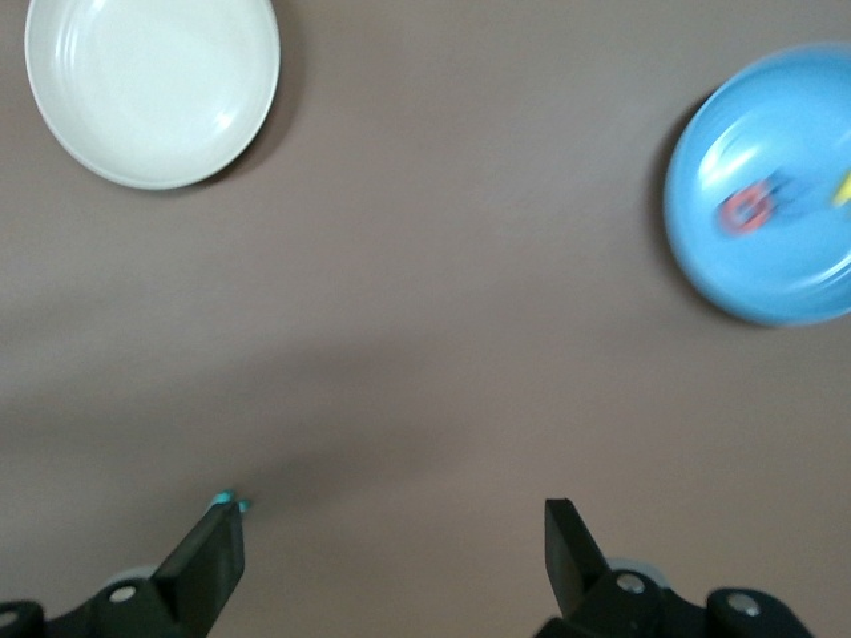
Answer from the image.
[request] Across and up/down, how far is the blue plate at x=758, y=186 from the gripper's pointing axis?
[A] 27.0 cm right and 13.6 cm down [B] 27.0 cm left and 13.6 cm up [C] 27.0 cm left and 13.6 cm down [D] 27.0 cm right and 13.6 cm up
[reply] D
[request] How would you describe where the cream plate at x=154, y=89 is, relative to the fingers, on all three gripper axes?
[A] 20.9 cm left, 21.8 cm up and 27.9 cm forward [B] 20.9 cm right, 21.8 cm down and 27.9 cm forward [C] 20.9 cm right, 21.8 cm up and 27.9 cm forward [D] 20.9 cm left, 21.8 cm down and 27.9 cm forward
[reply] A
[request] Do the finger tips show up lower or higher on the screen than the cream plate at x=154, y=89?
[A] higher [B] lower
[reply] B
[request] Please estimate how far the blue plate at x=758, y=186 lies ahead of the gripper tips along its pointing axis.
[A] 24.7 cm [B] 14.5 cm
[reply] A
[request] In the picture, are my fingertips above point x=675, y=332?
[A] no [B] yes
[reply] A
